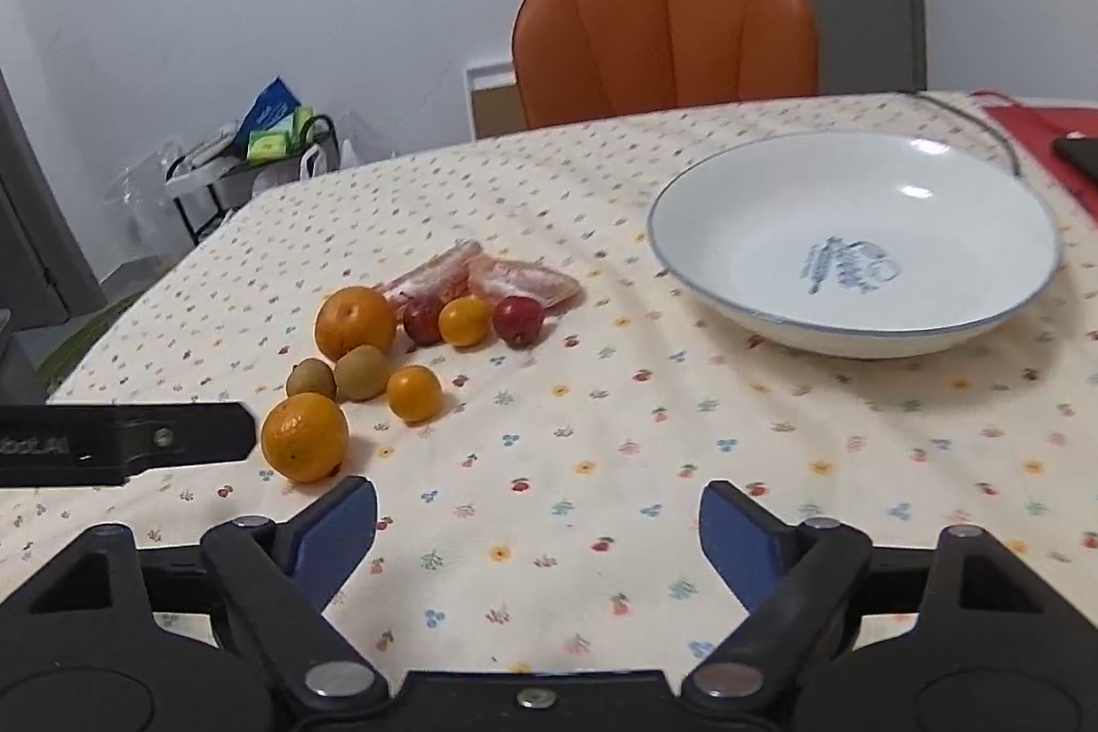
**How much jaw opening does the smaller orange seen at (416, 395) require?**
about 2.5cm

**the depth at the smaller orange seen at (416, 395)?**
about 29.0cm

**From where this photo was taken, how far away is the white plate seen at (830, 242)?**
about 33.1cm

